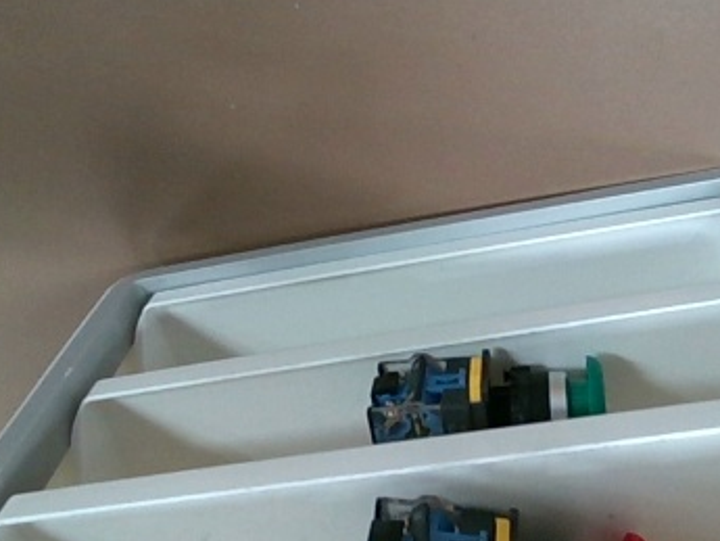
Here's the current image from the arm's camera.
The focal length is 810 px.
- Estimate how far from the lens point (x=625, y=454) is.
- 201 millimeters
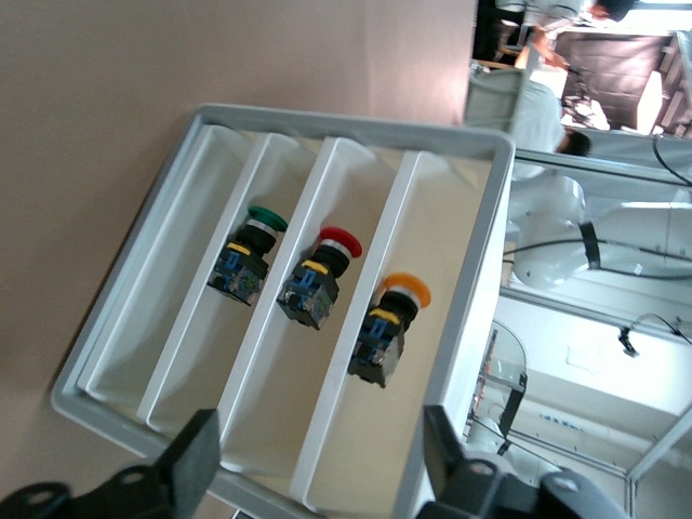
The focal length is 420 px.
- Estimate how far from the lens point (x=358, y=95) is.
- 690 millimeters
